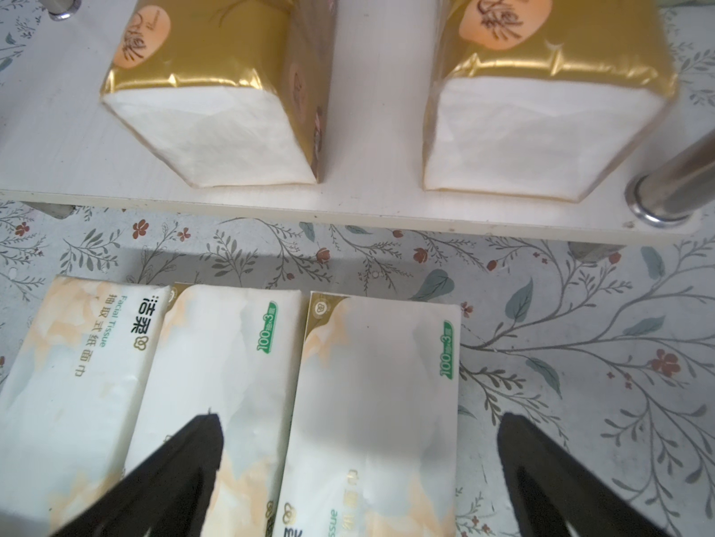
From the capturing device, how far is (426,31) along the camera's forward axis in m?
0.214

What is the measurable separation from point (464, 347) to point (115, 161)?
0.279 m

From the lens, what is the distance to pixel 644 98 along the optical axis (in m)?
0.102

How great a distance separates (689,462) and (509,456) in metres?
0.181

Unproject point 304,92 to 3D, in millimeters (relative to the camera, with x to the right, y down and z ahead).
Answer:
(-28, -87, 157)

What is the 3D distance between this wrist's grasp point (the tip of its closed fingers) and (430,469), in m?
0.070

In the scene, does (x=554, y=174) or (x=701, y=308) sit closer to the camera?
(x=554, y=174)

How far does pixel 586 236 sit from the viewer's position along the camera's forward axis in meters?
0.166

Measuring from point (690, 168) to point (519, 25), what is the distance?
10.4cm

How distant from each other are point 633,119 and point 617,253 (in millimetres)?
144

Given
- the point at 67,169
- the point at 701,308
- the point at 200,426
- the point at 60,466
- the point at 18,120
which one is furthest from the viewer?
the point at 18,120

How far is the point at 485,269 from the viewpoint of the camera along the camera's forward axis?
0.740 feet

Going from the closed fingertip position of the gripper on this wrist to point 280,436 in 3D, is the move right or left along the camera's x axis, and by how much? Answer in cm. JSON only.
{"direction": "left", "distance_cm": 4.2}

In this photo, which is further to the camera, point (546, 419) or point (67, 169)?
point (67, 169)

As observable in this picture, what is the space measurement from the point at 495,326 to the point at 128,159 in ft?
0.935

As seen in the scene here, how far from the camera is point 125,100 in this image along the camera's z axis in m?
0.131

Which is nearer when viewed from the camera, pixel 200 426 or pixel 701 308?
pixel 200 426

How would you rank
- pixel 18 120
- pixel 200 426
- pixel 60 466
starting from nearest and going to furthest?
1. pixel 200 426
2. pixel 60 466
3. pixel 18 120

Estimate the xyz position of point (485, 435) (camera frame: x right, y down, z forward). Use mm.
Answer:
(83, 101, 195)

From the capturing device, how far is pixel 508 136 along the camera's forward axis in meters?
0.127

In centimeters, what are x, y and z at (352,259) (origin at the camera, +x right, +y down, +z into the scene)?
(-0.4, -0.7, 24.2)

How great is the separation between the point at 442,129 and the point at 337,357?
117 mm

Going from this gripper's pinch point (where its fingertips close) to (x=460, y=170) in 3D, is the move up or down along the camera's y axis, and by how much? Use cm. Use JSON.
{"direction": "up", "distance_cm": 9.6}

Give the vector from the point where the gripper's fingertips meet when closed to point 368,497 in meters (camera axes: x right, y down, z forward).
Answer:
(0.004, 0.051, 0.046)

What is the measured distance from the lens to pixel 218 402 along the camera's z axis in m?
0.166

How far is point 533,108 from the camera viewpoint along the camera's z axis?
0.370ft

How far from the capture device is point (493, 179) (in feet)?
0.504
